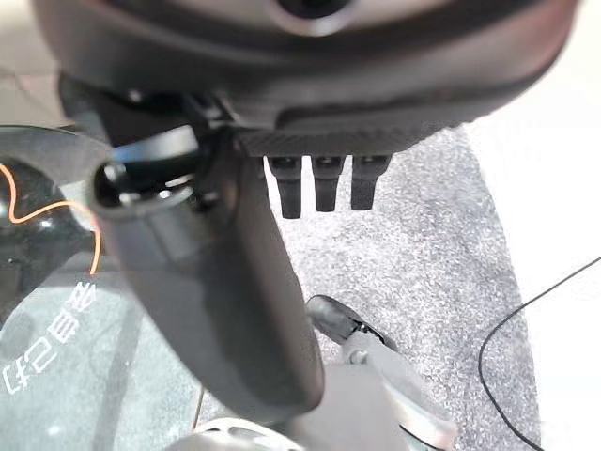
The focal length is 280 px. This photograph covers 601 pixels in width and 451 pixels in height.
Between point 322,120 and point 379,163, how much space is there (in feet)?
0.201

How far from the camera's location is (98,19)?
0.135 feet

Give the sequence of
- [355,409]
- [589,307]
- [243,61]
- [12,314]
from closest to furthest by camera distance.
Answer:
[243,61]
[355,409]
[12,314]
[589,307]

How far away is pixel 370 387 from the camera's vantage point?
0.543 feet

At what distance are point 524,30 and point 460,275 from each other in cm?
56.2

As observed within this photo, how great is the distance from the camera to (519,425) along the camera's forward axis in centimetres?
44.6

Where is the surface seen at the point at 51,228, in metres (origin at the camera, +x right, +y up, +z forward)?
(-0.270, 0.006, 0.306)

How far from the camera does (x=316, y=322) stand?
0.524 meters

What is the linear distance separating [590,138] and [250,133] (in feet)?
2.679

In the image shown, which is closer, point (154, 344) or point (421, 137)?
point (421, 137)

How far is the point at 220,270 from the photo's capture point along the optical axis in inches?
2.53

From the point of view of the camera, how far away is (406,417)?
0.185 meters

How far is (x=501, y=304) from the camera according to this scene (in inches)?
19.79

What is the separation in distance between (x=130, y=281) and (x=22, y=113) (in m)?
0.794

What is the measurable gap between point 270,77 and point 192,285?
4.5 centimetres

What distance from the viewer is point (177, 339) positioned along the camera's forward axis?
7.4 cm

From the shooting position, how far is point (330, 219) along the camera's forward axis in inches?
23.55

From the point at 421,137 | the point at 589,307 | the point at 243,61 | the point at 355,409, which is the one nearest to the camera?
the point at 243,61

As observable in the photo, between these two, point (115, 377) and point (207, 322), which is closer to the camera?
point (207, 322)

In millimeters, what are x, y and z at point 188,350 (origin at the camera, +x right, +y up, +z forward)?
(-30, -31, 76)

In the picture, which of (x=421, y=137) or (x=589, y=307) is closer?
(x=421, y=137)

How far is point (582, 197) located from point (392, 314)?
1.433 feet

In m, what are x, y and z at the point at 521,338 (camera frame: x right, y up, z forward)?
(0.384, -0.180, 0.484)
